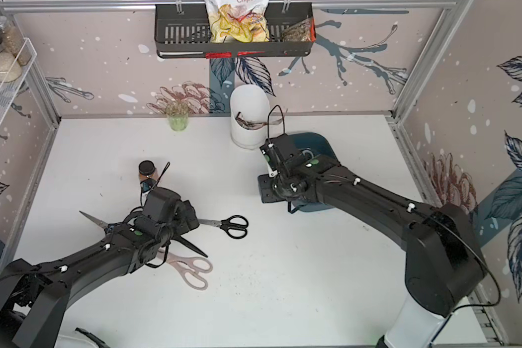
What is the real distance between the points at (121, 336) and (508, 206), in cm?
92.9
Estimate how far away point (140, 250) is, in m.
0.630
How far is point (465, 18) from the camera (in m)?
0.960
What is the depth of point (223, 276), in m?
0.884
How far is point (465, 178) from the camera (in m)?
0.960
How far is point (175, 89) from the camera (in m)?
1.210
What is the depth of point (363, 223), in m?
0.580
